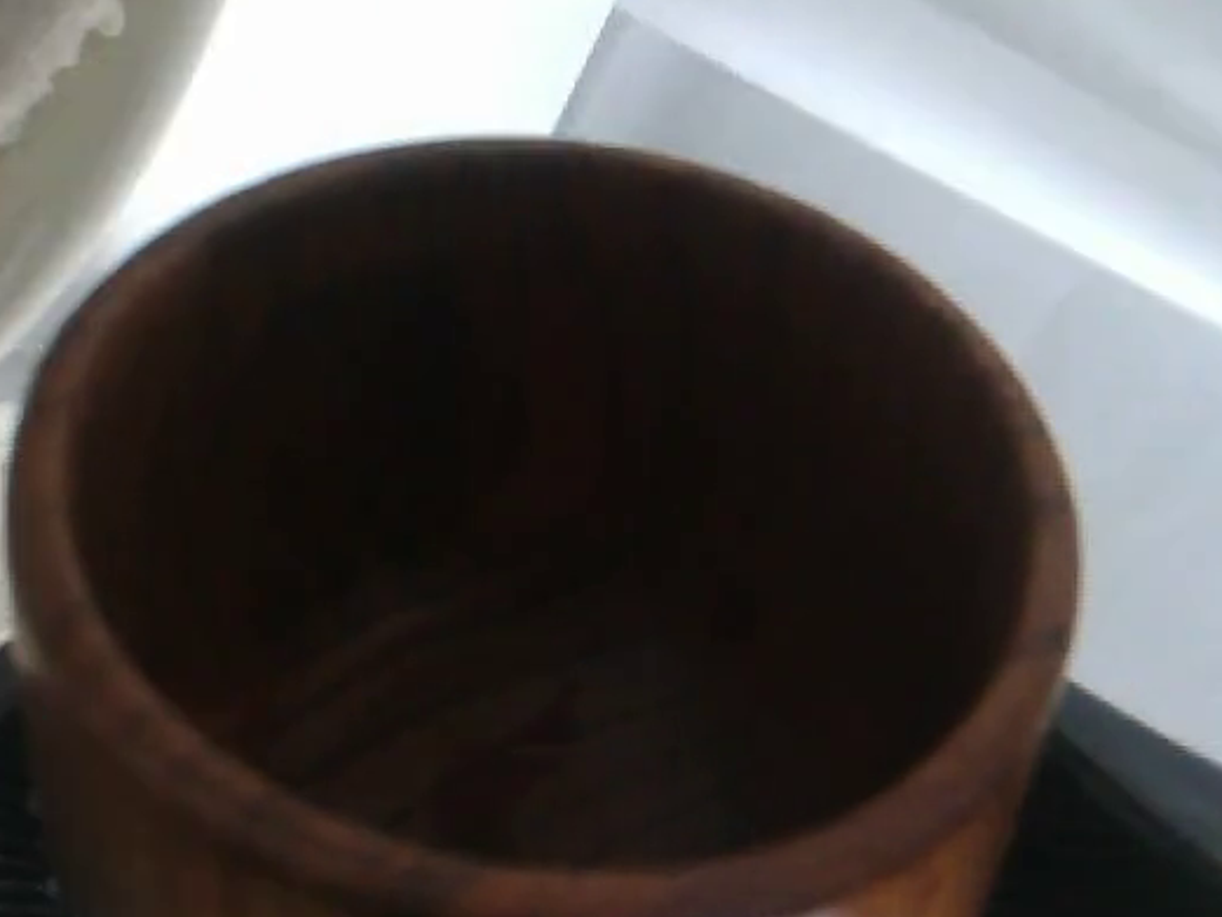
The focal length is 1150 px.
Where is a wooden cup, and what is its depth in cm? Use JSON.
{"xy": [542, 557], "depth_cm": 12.2}
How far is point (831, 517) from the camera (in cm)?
10.6
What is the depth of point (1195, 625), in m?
0.53
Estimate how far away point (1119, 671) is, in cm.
54.9
